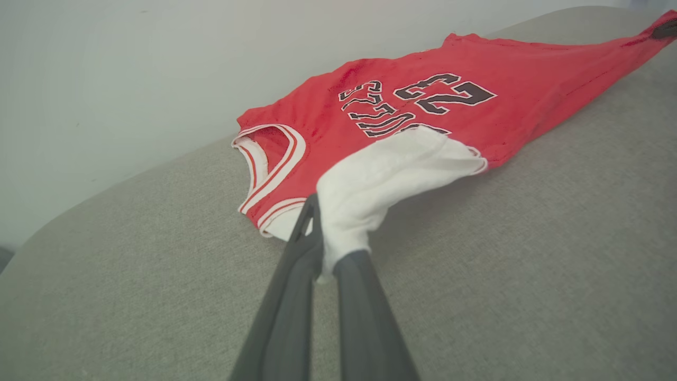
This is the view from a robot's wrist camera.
Is the spot at 276,132 set back farther from the camera than the spot at 561,199? Answer yes or no.
Yes
how far away is the spot at 131,90 from the camera in this shot
That's 17.7 inches.
Estimate the real-world distance between the spot at 87,210 and the spot at 276,132.
11.0 inches or so.
Now find how far the spot at 131,90 is from the spot at 616,159.
Around 26.4 inches, point to point.
